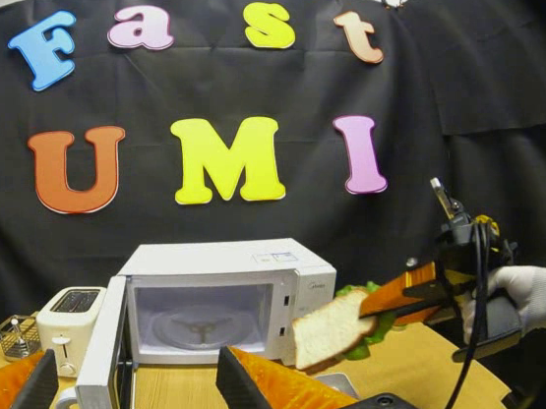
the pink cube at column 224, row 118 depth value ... Pink cube not visible.
lens-to-white toaster at column 70, row 323 distance ... 406 millimeters.
larger camera distance the spot at pixel column 225, row 355 or the spot at pixel column 86, row 184 ... The spot at pixel column 86, row 184.
white microwave oven (x, y) ... column 225, row 299
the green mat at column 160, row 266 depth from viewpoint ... Not visible.
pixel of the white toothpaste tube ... Not in the image.
the spot at pixel column 333, row 253 observed depth ... 999 millimeters.
